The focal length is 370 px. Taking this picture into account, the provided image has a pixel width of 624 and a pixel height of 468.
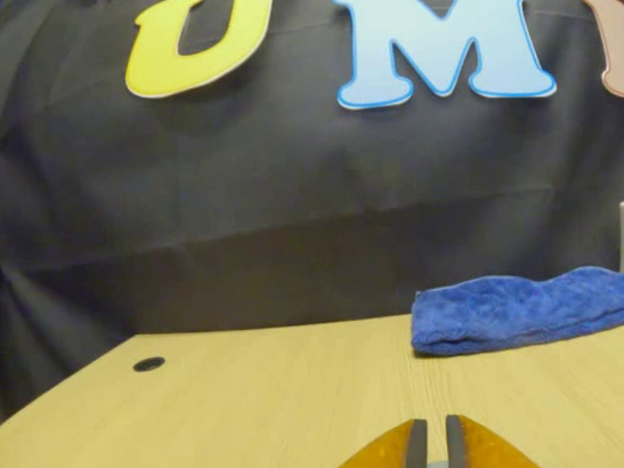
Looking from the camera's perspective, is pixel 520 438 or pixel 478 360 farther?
pixel 478 360

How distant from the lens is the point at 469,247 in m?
0.534

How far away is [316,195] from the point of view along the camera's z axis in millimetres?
570

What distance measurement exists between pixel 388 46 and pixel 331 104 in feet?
0.505

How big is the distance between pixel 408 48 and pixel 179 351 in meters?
0.681

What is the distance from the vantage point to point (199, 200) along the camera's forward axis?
23.82 inches

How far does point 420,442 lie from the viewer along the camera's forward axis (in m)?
0.101

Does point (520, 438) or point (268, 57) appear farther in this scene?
point (268, 57)

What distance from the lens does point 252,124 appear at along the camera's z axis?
23.13 inches

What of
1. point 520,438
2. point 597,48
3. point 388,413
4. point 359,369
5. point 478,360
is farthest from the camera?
point 597,48

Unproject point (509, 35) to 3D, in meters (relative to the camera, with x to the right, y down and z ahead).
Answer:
(0.307, -0.416, 0.490)

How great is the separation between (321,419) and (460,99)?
1.790 feet

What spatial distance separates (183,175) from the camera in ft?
1.996

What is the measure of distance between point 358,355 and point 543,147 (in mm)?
472

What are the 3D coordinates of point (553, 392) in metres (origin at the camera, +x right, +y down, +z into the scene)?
(0.207, 0.163, 0.243)

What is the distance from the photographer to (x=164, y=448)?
0.895 feet

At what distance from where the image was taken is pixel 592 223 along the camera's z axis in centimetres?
48.5

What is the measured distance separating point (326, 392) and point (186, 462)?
0.176 meters

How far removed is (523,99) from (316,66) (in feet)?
1.160

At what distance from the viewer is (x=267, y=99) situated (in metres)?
0.583

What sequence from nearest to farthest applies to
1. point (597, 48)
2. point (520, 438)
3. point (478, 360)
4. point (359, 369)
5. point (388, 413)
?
point (520, 438) < point (388, 413) < point (478, 360) < point (359, 369) < point (597, 48)

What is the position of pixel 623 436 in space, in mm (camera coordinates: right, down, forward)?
(207, 167, 147)
